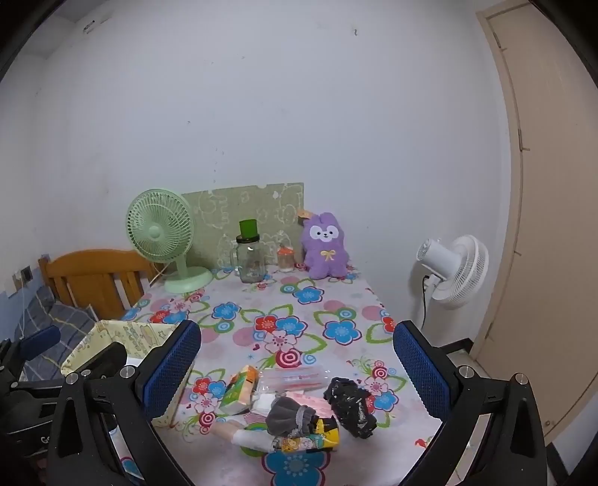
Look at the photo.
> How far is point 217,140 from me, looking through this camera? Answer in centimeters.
66.6 centimeters
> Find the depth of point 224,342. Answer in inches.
17.2 inches
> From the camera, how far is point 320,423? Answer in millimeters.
243 millimeters
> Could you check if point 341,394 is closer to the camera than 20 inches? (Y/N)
Y
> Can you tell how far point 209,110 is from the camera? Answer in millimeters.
624 millimeters
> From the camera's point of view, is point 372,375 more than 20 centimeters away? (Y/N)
Y
